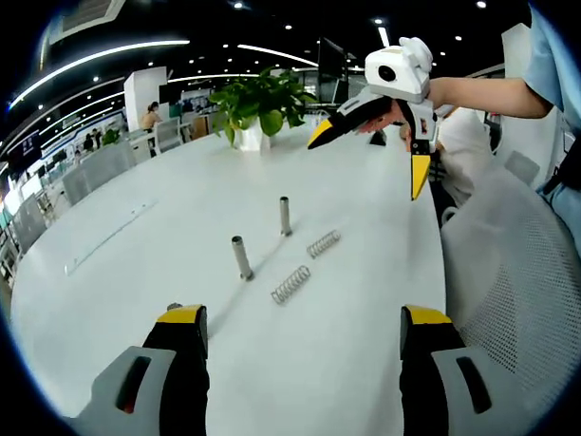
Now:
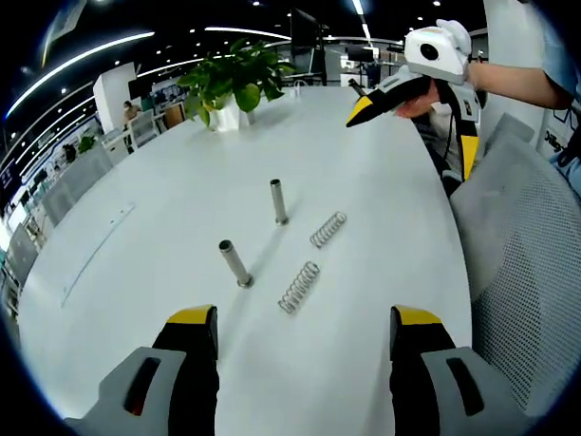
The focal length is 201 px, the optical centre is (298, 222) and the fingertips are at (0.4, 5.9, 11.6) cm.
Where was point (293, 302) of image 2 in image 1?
[284, 295]
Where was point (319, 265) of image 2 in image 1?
[311, 270]
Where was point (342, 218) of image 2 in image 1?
[337, 236]
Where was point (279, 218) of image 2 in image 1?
[284, 231]
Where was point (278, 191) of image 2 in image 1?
[286, 207]
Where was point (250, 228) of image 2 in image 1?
[257, 232]
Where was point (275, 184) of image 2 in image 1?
[284, 201]
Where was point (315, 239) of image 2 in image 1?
[311, 250]
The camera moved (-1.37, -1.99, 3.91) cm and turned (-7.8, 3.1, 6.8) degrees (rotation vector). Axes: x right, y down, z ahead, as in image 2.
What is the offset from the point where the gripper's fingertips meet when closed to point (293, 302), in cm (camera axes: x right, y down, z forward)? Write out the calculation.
Match in image 1: (284, 295)
Lens distortion: small
With the camera's turn undone = (284, 295) rotated by (7.8, -3.1, -6.8) degrees = (281, 267)
Shift in y = 267 − 302 = -35 px
Pixels from centre = 267 − 222 = 45 px
Depth = (focal length × move down − pixels from centre × move ahead) ÷ shift = (201 × (-1.99) − 45 × 3.91) ÷ (-35) = (-399.99 − 175.95) ÷ (-35) = -575.94 ÷ (-35) = 16.5 cm
Right of the camera ≈ -0.4 cm
Down from the camera ≈ 7.0 cm
Offset = (right, down, depth) − fingertips = (-0.4, 7.0, 16.5) − (0.4, 5.9, 11.6) = (-0.8, 1.1, 4.9) cm
Would the fingertips close on that exact spot? no
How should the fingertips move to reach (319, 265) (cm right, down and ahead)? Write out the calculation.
Match in image 1: (311, 270)
Lens distortion: small
With the camera's turn undone = (311, 270) rotated by (7.8, -3.1, -6.8) degrees = (304, 241)
Shift in y = 241 − 265 = -24 px
Pixels from centre = 241 − 222 = 19 px
Depth = (focal length × move down − pixels from centre × move ahead) ÷ shift = (201 × (-1.99) − 19 × 3.91) ÷ (-24) = (-399.99 − 74.29) ÷ (-24) = -474.28 ÷ (-24) = 19.8 cm
Right of the camera = (x − centre x) × depth ÷ focal length = (319 − 298) × 19.8 ÷ 201 = 2.1 cm
Down from the camera = (y − centre y) × depth ÷ focal length = (265 − 222) × 19.8 ÷ 201 = 4.2 cm
Offset = (right, down, depth) − fingertips = (2.1, 4.2, 19.8) − (0.4, 5.9, 11.6) = (1.7, -1.7, 8.2) cm
Would the fingertips close on that exact spot? no
